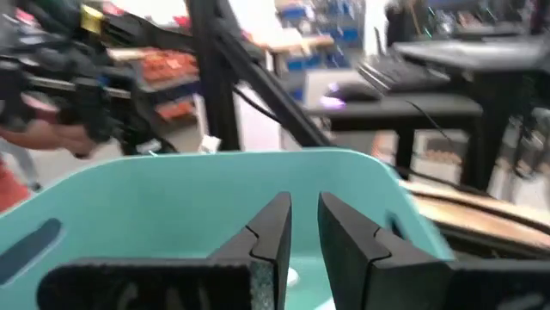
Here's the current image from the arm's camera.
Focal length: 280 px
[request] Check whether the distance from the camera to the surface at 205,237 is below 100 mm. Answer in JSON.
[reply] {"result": false}
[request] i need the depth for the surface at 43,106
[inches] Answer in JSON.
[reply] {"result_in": 13.6}
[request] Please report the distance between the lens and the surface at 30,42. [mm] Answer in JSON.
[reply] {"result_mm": 319}
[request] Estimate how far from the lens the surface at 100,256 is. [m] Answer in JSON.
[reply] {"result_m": 0.254}
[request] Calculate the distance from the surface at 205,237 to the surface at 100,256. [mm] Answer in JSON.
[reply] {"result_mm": 95}
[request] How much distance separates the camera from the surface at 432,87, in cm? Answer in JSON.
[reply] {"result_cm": 62.1}
